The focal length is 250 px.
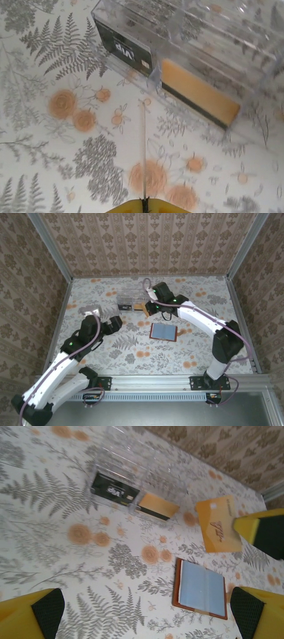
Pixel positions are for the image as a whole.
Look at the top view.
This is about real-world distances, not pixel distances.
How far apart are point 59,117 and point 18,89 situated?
83mm

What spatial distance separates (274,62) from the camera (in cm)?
27.1

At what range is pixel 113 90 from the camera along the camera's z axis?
0.31 m

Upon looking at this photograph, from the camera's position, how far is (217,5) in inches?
12.18

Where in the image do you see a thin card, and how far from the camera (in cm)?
[143,148], 27.5 cm

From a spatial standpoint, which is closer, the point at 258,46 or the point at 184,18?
the point at 258,46

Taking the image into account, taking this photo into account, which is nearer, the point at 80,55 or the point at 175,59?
the point at 175,59

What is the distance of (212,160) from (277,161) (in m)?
0.06

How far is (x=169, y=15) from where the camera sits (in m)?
0.32

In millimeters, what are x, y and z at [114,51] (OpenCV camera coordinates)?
(-34, -68, 309)

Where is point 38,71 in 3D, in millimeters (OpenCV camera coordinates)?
(-145, -48, 344)

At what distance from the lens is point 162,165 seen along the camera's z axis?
0.26 m

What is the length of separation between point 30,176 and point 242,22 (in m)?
0.32

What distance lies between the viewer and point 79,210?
270 mm

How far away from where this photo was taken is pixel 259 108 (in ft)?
0.85

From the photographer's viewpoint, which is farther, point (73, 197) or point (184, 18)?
point (184, 18)

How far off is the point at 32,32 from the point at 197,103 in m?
0.27

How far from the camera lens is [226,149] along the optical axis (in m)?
0.25
